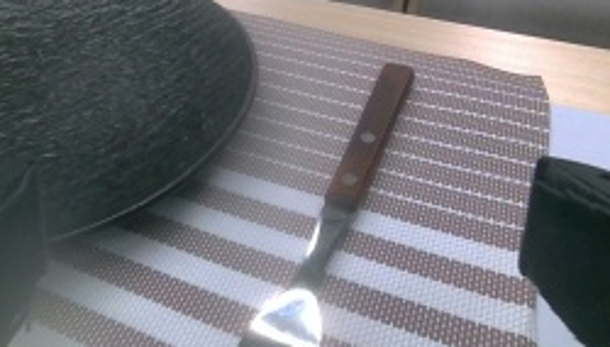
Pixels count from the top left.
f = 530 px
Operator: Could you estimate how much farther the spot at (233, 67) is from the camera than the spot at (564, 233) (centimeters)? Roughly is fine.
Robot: 15 cm
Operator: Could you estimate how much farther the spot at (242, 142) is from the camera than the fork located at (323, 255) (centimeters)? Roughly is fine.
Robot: 4 cm
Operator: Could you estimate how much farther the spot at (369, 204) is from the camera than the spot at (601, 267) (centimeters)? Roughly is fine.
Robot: 13 cm
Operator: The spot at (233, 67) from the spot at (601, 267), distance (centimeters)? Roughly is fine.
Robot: 18 cm
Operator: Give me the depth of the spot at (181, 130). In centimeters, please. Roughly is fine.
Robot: 21 cm
